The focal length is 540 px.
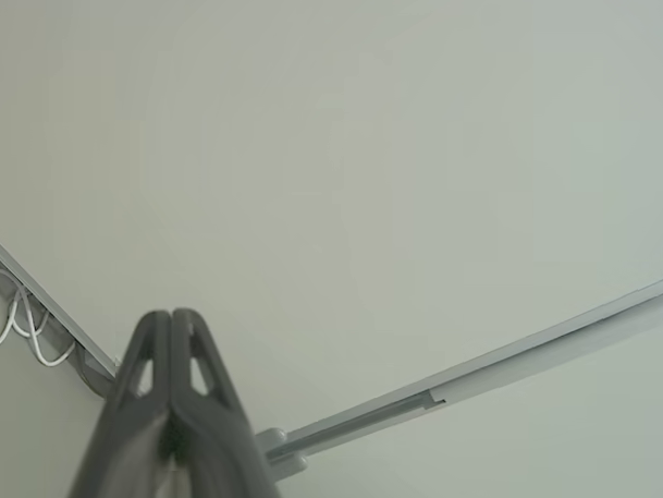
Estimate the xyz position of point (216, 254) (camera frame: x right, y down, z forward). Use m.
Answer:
(-0.163, 0.007, 0.755)

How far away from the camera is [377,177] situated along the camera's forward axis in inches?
29.16

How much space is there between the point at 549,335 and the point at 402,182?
14.09 inches

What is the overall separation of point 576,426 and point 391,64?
0.70 metres

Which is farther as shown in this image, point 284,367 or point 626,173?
point 284,367

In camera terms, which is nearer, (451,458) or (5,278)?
(5,278)

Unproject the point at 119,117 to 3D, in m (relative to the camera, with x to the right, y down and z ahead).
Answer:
(-0.264, -0.171, 0.642)

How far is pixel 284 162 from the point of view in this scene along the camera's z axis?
2.330 ft

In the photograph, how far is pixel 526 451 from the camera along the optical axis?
102.3 cm

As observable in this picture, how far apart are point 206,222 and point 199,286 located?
10.6cm

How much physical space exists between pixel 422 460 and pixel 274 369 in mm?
344

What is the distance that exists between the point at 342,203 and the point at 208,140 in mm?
199

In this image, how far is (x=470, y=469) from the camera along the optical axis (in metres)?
1.03

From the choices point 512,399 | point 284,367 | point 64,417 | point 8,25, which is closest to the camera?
point 8,25

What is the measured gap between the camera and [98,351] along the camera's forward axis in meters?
0.80

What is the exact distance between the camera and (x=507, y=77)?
707 mm

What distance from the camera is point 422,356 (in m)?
0.90

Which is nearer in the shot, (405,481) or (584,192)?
(584,192)

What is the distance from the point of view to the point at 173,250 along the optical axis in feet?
2.43

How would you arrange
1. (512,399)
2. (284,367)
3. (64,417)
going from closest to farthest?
1. (64,417)
2. (284,367)
3. (512,399)

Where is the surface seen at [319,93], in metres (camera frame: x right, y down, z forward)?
(-0.017, -0.189, 0.676)

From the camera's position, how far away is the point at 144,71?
2.049 feet

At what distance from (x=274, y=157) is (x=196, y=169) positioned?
0.339 feet
